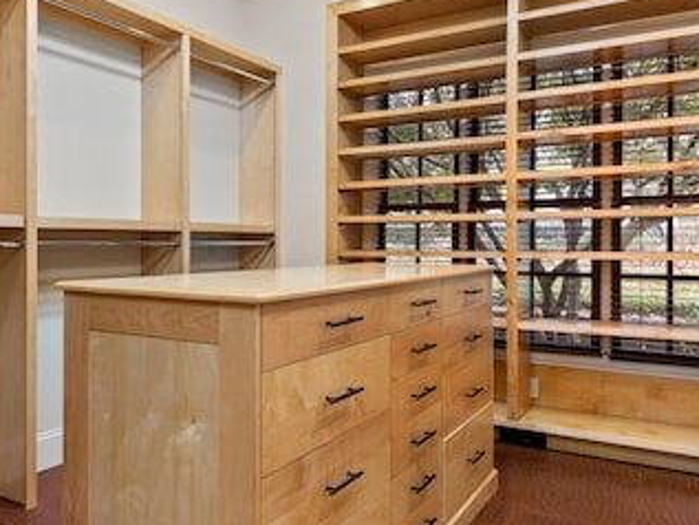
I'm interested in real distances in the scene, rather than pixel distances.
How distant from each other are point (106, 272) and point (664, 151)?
3016mm

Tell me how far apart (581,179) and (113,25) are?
2569mm

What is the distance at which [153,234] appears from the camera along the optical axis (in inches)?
137

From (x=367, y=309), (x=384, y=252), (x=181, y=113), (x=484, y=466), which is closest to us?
(x=367, y=309)

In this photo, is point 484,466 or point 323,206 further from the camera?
point 323,206

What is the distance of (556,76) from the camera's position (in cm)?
384

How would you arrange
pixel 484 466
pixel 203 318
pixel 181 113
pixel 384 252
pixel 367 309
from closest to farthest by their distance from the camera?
pixel 203 318 < pixel 367 309 < pixel 484 466 < pixel 181 113 < pixel 384 252

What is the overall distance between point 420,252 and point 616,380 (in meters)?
1.28

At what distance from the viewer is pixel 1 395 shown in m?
2.56

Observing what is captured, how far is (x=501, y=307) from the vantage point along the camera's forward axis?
12.7 feet

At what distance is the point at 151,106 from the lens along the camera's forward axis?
3488 mm

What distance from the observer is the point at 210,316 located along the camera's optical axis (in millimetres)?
1344

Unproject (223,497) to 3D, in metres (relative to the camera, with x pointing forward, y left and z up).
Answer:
(1.33, 0.27, -0.49)

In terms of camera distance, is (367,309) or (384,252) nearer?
(367,309)

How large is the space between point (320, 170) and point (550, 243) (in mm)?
1441

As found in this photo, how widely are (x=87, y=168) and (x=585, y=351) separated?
291cm

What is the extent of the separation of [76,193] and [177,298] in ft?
6.81

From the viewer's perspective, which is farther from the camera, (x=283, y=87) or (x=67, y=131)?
(x=283, y=87)

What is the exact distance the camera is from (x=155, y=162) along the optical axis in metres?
3.47

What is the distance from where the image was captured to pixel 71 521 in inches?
60.2

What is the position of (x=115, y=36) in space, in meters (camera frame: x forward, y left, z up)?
(3.31, 1.26, 1.22)

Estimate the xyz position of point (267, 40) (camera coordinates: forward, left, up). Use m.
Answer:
(4.39, 0.58, 1.53)

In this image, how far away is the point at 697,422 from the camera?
359cm
